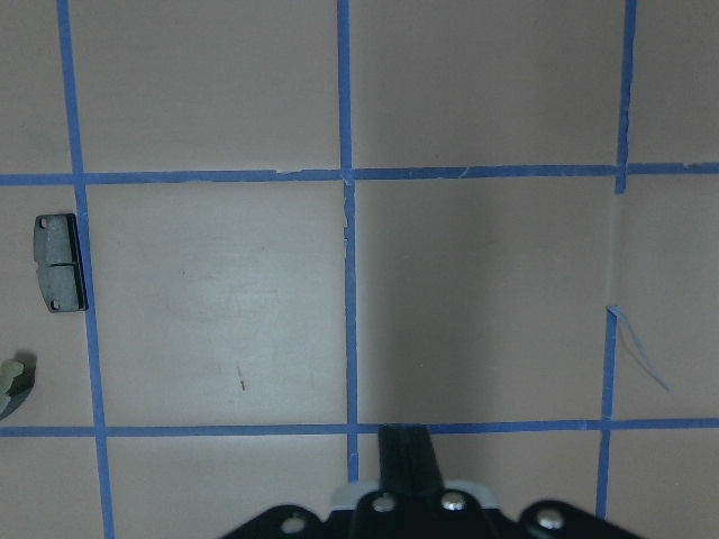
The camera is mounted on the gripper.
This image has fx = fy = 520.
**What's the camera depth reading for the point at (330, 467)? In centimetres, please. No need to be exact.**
50 centimeters.

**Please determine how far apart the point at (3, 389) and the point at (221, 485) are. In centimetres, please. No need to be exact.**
21 centimeters.

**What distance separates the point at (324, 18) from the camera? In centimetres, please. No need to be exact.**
44 centimeters.

